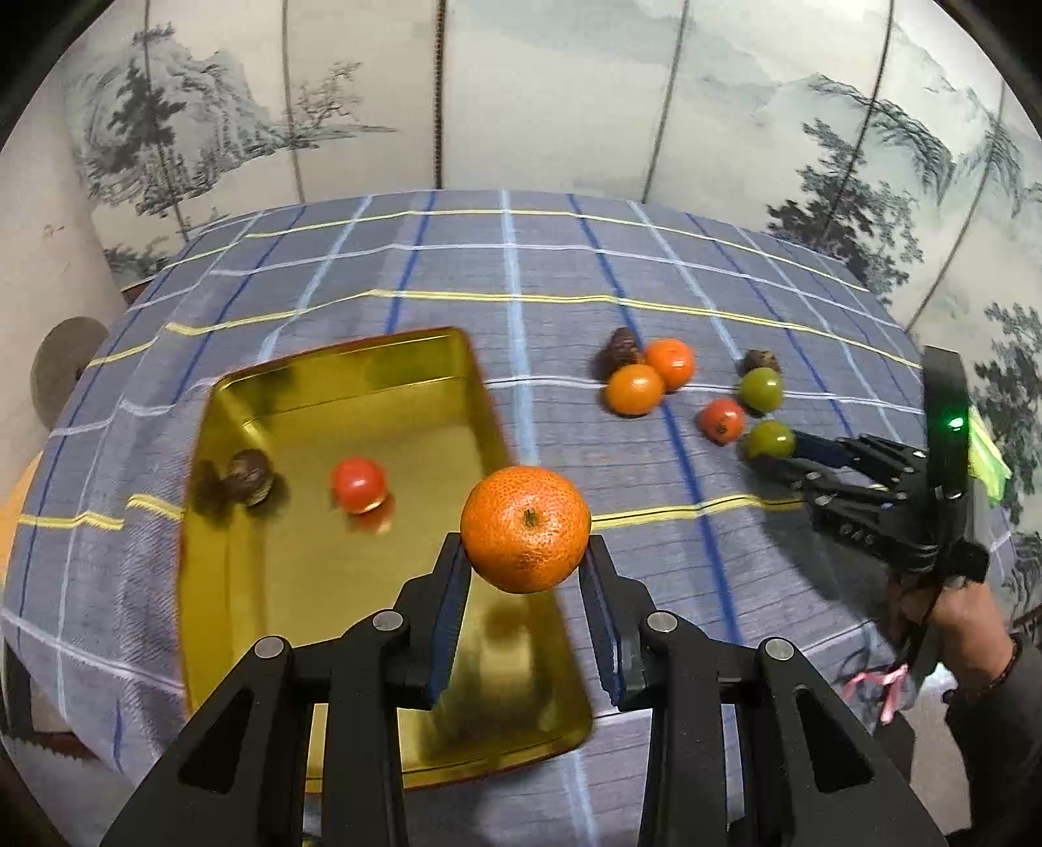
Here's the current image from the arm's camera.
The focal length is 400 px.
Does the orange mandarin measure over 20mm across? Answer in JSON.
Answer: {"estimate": true}
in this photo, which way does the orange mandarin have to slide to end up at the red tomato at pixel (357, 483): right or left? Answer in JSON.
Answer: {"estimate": "left"}
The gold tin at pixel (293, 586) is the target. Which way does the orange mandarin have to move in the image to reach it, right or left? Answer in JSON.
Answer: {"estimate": "left"}
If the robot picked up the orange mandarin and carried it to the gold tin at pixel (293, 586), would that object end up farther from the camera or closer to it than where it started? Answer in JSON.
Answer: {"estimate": "farther"}
